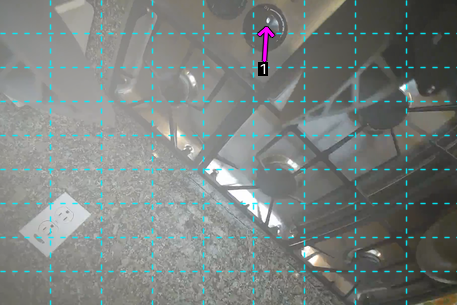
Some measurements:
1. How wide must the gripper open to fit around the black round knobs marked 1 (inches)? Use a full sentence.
Width-wise, the black round knobs marked 1 comes in at 2.6 inches.
